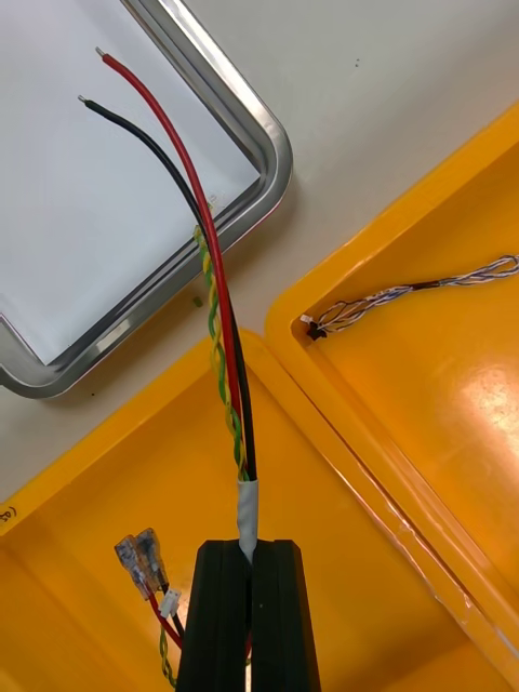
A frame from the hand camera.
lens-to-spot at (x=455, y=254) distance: 29 cm
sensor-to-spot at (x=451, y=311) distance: 30 cm
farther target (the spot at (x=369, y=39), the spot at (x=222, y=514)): The spot at (x=222, y=514)
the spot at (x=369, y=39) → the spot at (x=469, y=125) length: 9 cm
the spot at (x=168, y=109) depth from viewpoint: 29 cm
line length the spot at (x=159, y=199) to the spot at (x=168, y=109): 6 cm
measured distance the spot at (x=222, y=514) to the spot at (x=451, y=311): 23 cm
